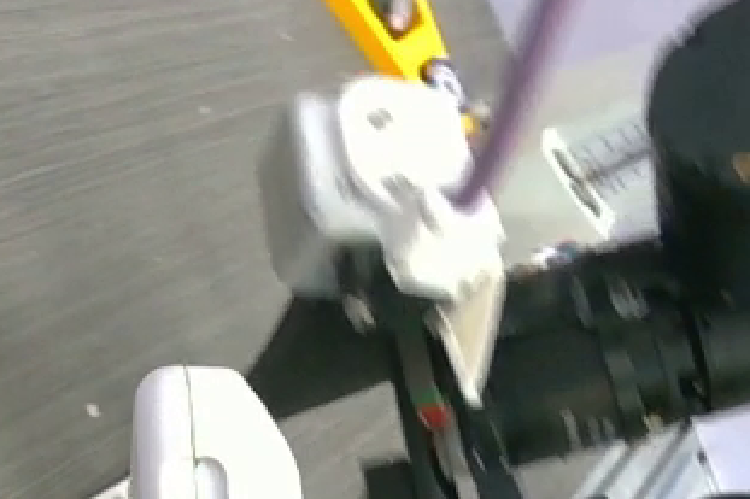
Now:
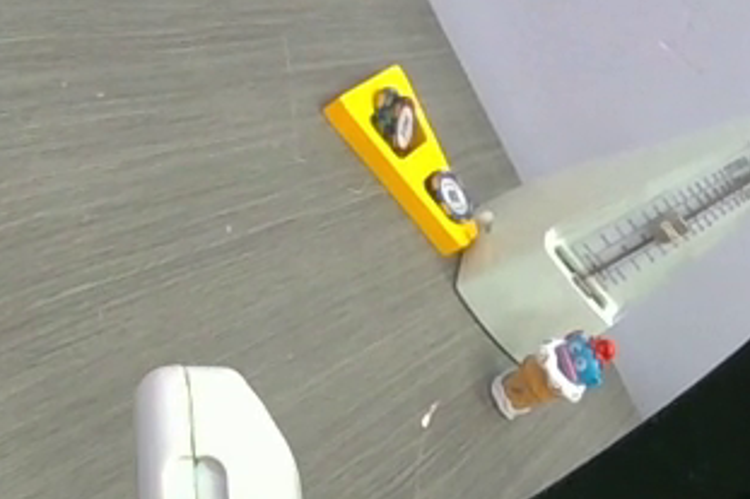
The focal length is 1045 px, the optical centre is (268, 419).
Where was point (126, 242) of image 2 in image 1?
[90, 120]
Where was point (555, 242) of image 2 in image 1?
[554, 144]
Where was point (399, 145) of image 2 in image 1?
[394, 27]
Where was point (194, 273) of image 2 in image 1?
[164, 159]
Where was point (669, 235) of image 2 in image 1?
hidden
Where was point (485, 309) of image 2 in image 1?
hidden
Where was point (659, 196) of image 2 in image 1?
hidden
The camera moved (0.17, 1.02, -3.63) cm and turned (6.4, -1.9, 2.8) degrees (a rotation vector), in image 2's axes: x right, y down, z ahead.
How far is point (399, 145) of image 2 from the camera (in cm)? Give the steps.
In image 1: (394, 27)
Lens distortion: small
With the camera's turn undone = (394, 27) rotated by (-6.4, 1.9, -2.8) degrees = (408, 148)
Shift in x = 408 - 399 = 9 px, too small to triangulate
Depth ≈ 67.1 cm
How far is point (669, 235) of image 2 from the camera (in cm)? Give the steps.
In image 1: hidden, so can't triangulate
Depth ≈ 64.3 cm
